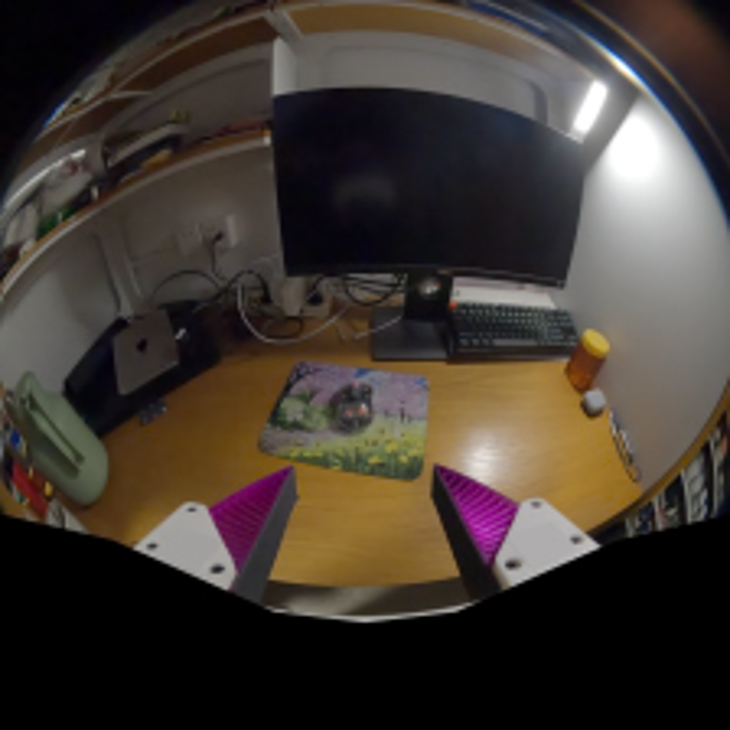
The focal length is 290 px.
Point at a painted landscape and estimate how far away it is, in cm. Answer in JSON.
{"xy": [301, 425], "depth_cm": 46.0}
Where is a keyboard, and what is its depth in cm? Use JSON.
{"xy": [474, 330], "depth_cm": 56.0}
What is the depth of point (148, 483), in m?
0.352
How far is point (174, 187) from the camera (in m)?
0.516
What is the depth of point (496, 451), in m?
0.424
